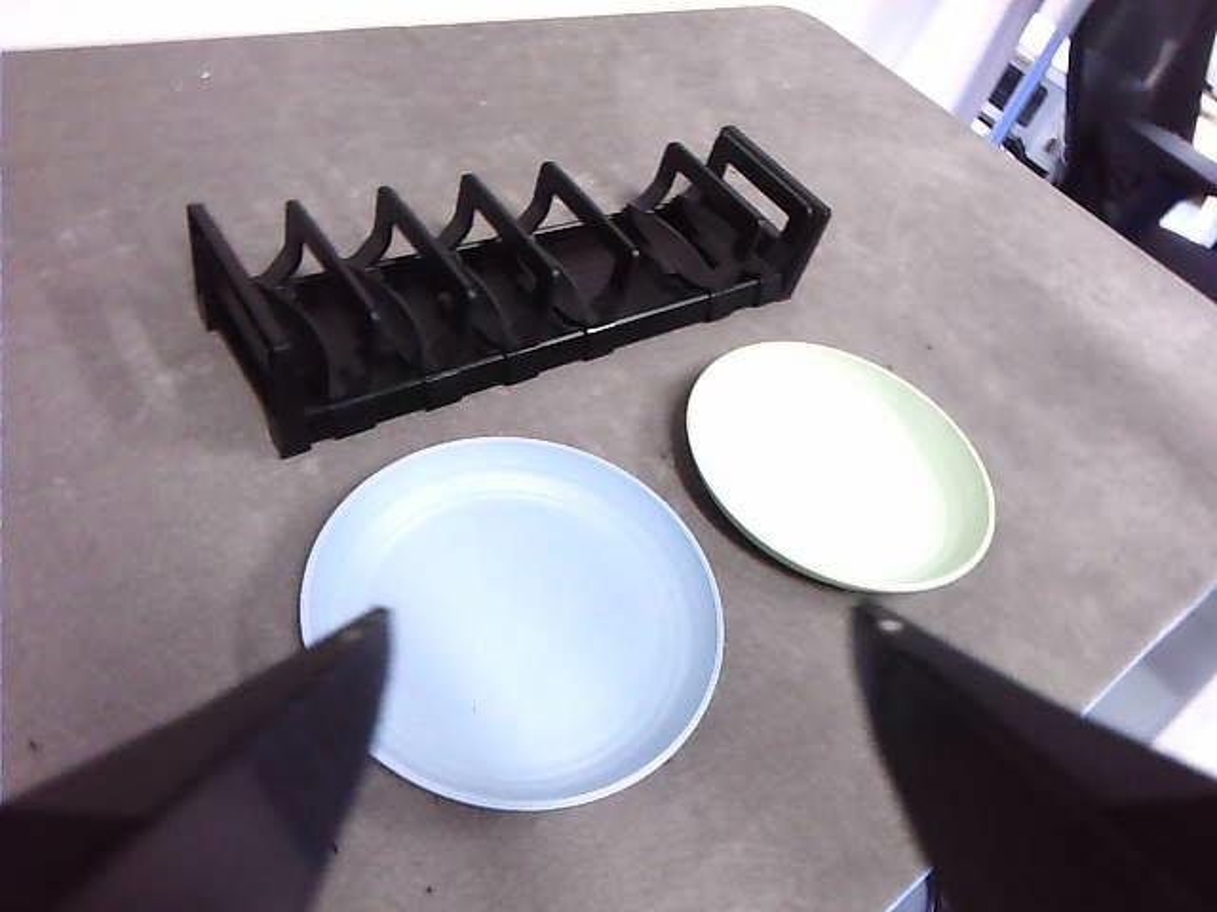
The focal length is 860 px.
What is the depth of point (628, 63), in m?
0.87
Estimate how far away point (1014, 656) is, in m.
0.50
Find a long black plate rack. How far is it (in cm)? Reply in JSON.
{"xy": [356, 342], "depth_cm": 49.3}
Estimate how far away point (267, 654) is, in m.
0.39
